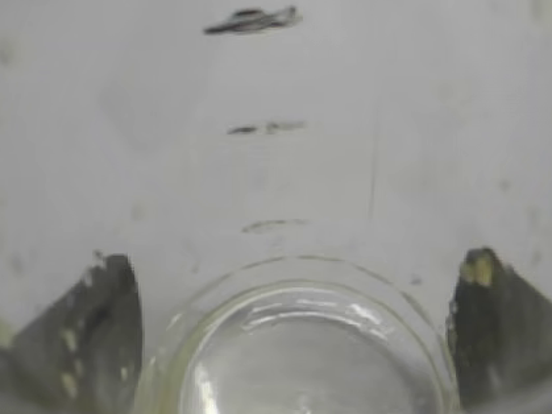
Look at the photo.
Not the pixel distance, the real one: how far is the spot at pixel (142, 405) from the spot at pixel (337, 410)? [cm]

Roughly 3.6 cm in a straight line.

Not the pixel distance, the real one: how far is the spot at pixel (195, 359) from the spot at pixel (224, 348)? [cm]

Roughly 0.6 cm in a straight line.

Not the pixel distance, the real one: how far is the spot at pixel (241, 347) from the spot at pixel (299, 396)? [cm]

Roughly 1.5 cm in a straight line.

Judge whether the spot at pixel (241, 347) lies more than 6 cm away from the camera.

Yes.

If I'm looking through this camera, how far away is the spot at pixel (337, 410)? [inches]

Approximately 4.7 in.

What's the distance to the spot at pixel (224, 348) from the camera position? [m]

Estimated at 0.130 m.

